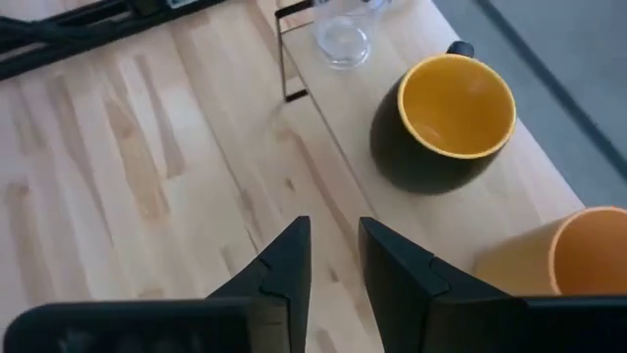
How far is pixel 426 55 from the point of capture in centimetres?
37.6

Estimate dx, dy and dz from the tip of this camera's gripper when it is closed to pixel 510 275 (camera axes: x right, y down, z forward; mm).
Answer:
(142, 57, 135)

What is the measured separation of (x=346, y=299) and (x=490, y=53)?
1451 mm

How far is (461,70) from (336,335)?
1.144 feet

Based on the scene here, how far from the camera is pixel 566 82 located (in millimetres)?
1401

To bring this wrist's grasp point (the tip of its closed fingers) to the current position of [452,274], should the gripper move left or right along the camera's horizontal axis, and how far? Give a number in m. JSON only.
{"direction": "right", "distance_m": 0.020}

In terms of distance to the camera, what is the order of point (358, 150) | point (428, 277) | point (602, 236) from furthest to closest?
point (358, 150), point (602, 236), point (428, 277)

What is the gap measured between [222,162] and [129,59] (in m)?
0.257

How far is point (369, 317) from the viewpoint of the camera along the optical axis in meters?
0.425

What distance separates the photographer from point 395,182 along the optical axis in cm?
29.6

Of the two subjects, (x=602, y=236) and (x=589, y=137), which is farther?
(x=589, y=137)

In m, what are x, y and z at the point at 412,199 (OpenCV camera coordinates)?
(0.101, 0.022, 0.322)

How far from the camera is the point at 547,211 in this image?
0.316m

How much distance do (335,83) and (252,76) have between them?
0.224 meters

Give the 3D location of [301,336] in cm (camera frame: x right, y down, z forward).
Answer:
(-0.3, 3.8, 7.7)

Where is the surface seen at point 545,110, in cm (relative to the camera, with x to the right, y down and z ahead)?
(100.1, -28.8, 135.9)

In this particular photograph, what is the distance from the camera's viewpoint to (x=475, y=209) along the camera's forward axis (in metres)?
0.318

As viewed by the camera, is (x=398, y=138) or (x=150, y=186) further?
(x=150, y=186)

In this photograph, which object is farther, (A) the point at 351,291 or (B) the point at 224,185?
(B) the point at 224,185

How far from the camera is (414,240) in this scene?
31.1 cm

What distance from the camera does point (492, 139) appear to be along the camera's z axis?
0.240 m

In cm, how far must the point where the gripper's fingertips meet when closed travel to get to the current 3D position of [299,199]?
36.6

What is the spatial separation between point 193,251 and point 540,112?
4.950 feet

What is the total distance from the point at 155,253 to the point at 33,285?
163 mm

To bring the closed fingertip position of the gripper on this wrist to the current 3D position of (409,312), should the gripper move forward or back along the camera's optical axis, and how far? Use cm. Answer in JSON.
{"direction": "back", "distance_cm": 3.9}

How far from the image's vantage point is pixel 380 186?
32.6 centimetres

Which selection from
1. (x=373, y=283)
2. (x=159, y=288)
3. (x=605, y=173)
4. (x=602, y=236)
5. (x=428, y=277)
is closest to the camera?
(x=428, y=277)
